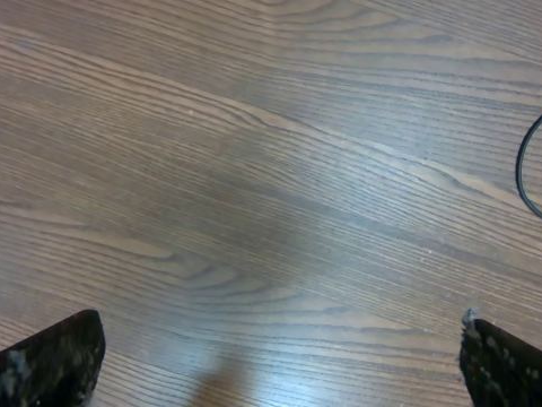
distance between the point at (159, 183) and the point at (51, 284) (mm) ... 155
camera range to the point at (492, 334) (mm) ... 81
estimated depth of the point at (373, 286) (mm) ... 364
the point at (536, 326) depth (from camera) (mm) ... 356
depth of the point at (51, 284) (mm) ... 385
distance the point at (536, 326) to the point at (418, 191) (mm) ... 184
